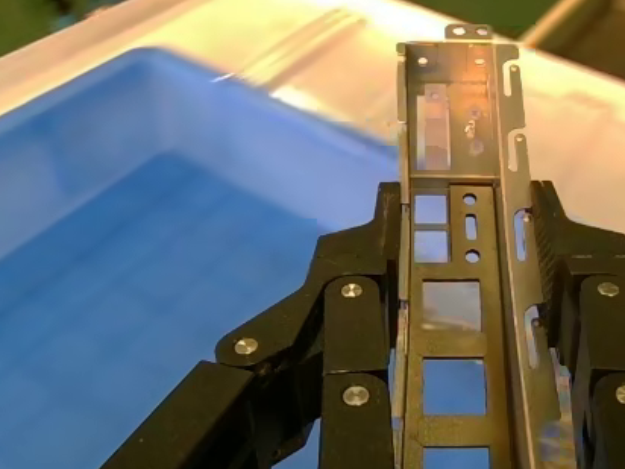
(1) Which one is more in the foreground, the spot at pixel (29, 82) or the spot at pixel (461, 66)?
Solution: the spot at pixel (461, 66)
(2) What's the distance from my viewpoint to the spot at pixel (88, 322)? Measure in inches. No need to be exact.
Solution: 14 inches
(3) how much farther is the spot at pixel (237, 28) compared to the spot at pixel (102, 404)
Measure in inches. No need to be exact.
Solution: 9 inches
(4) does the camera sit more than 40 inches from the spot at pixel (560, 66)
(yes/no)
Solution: no
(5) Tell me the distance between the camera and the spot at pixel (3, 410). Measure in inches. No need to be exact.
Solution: 13 inches
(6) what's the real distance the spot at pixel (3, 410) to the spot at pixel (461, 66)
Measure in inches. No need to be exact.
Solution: 10 inches
